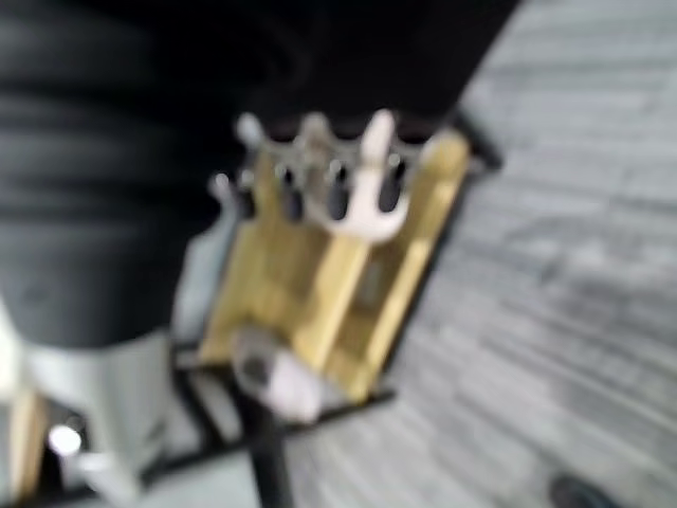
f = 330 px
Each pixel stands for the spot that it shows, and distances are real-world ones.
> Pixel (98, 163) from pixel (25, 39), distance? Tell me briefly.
1.4 inches
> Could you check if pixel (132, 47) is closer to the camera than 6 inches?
Yes
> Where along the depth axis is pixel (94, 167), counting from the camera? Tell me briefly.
It's about 2.6 inches away.
